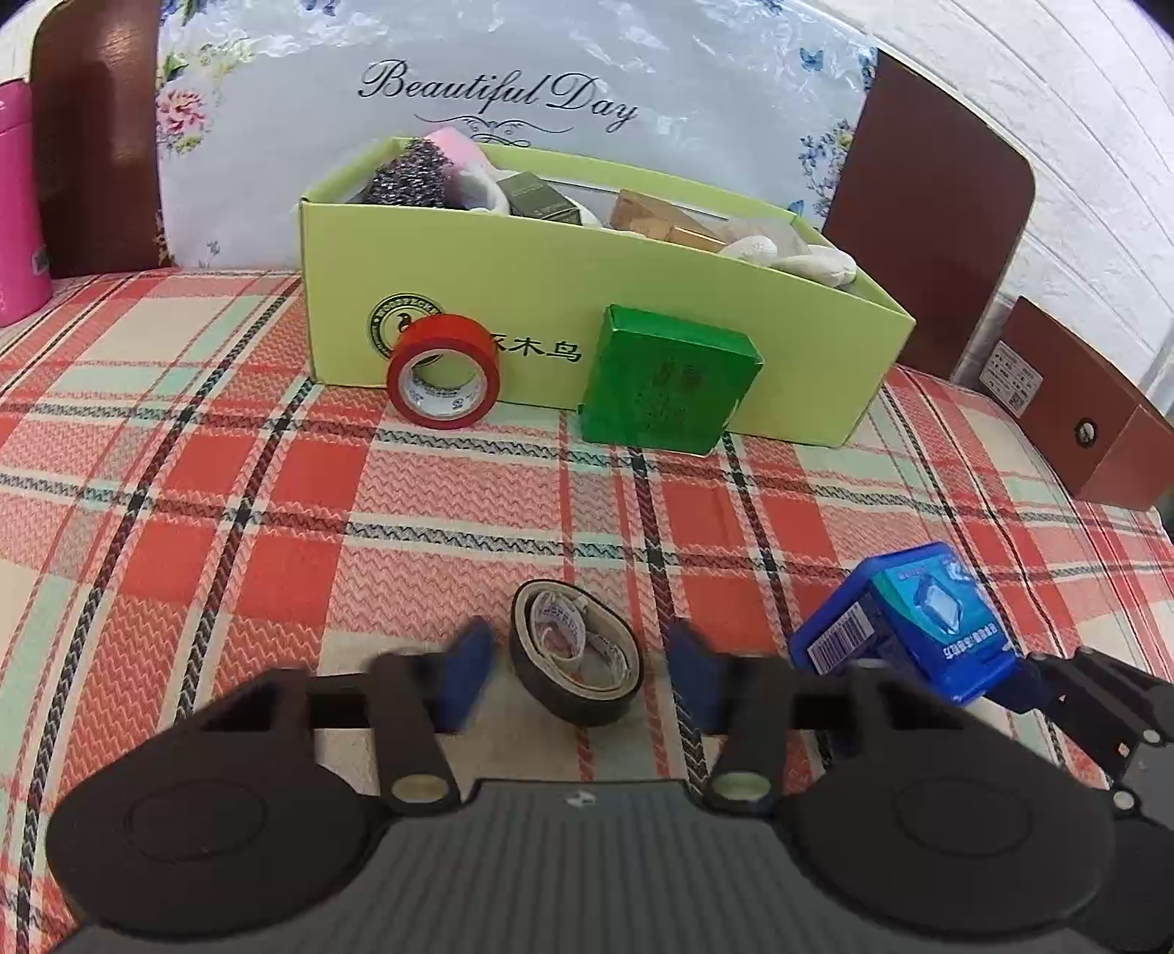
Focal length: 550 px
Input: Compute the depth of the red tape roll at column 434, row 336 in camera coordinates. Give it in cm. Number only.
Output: 19.2
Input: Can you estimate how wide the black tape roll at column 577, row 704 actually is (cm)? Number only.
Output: 4.2
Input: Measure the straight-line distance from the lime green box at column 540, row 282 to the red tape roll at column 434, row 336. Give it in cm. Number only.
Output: 4.5
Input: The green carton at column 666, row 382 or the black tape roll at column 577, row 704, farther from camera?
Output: green carton
